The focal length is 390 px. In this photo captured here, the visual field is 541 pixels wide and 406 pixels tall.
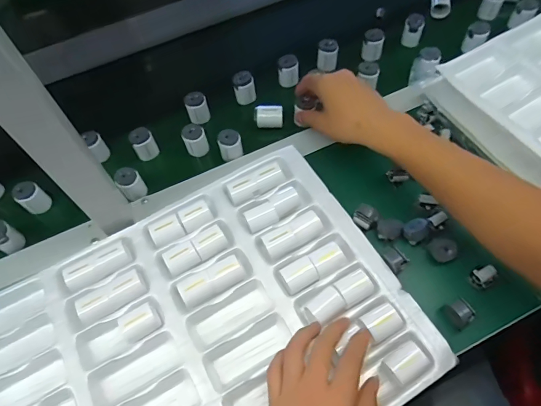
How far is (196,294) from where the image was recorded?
0.422 meters

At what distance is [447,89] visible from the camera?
503 millimetres

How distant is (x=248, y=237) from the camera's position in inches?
18.18

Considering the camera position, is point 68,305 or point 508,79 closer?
point 68,305

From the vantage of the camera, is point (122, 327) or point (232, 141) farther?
point (232, 141)

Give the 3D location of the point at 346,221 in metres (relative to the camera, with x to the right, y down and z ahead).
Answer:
(0.089, 0.022, 0.463)

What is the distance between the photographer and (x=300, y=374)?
35.4 centimetres

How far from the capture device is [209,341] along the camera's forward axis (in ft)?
1.401

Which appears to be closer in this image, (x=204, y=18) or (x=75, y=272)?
(x=75, y=272)

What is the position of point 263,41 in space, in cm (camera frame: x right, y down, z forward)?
(-1.7, -41.8, 101.7)

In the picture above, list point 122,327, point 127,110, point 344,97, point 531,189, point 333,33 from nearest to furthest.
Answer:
point 531,189 < point 122,327 < point 344,97 < point 333,33 < point 127,110

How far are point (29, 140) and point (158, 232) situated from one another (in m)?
0.174

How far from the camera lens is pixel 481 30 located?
0.591 metres

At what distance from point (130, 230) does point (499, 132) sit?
459 mm

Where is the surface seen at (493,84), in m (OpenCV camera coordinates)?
(0.281, -0.150, 0.496)

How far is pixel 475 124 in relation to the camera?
0.490 meters

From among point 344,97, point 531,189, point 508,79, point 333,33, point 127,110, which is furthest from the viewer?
point 127,110

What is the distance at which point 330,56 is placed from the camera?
1.988 ft

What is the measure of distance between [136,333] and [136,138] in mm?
262

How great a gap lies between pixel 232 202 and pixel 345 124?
166 mm

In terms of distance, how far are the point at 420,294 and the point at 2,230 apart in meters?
0.507

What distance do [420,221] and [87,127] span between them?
2.872 feet

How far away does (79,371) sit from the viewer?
1.312 feet
